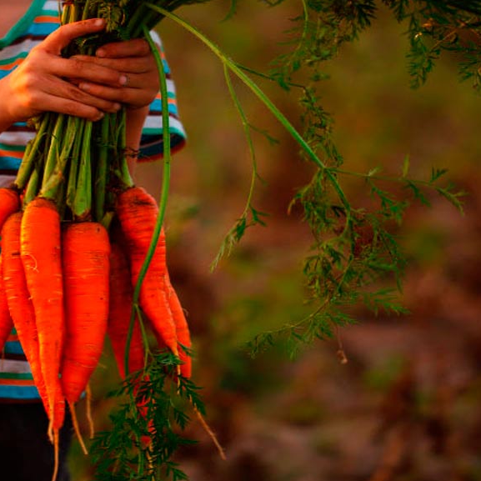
Operator: Find the distance between the orange carrot located at (45, 288) and the bunch of carrots located at (67, 262).
[1] 0.04 m [2] 0.07 m
Robot: [1]
Operator: At what distance from the camera does the bunch of carrots appear?
[1] 2.57 m [2] 1.25 m [3] 1.79 m [4] 0.87 m
Robot: [2]
Operator: how far is the spot at pixel (32, 271) from the spot at pixel (451, 9) in real life
[1] 0.29 m [2] 0.46 m
Robot: [2]
Operator: Find out if the orange carrot located at (45, 288) is farther than 3 m from the camera
[1] No [2] Yes
Robot: [1]
